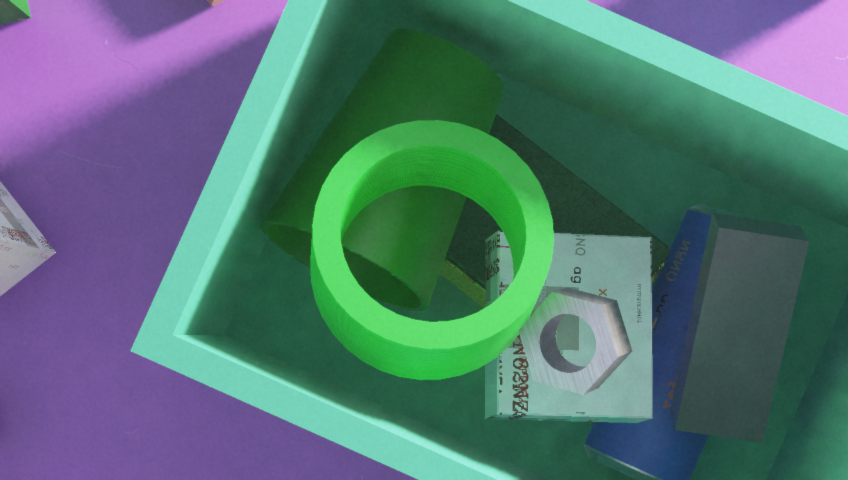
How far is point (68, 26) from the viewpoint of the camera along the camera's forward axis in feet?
3.459

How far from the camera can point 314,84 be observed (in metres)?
0.944

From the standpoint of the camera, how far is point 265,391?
82.7 centimetres

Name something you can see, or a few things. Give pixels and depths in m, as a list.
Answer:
- cup (399, 215): 0.910 m

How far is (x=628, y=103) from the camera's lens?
96.1 cm

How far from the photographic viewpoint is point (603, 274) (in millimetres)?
945

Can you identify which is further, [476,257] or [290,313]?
[290,313]

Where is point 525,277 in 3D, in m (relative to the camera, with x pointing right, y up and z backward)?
(0.041, -0.015, -0.850)

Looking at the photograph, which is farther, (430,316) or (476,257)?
(430,316)

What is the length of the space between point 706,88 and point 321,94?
0.750ft

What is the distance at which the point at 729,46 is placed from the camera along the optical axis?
3.459 ft

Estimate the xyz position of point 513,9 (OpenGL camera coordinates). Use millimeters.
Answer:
(36, 93, -849)

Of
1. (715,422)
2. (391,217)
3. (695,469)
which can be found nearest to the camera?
(391,217)

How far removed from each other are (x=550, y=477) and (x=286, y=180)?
19.7 cm

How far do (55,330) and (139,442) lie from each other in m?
0.070

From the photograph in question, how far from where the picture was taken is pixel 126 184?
1.051m

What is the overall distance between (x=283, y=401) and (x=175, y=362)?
4.5cm

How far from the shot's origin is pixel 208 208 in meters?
0.830
